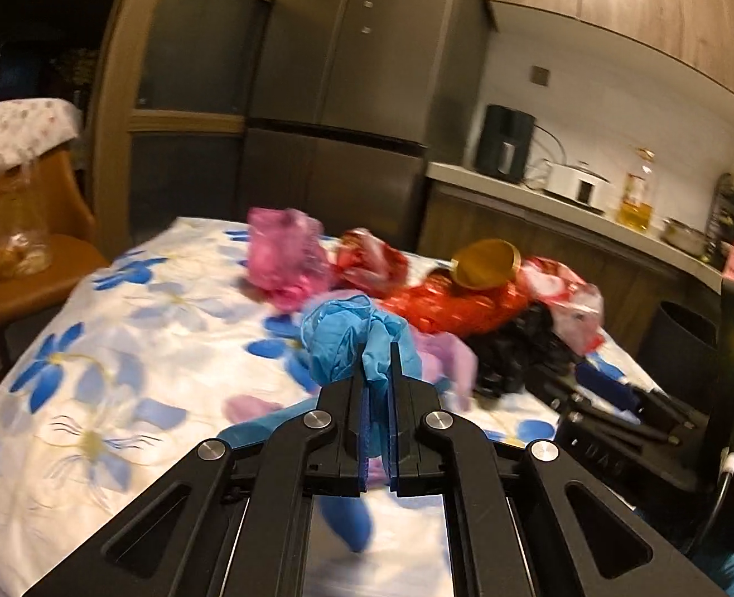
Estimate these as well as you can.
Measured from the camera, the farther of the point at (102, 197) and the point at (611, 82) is the point at (611, 82).
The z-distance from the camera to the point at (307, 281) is 348 mm.
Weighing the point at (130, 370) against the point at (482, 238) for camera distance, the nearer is the point at (130, 370).
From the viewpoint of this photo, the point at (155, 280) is 320 mm away.
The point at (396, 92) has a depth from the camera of 857 mm.
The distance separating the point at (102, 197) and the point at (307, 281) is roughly 905 mm.
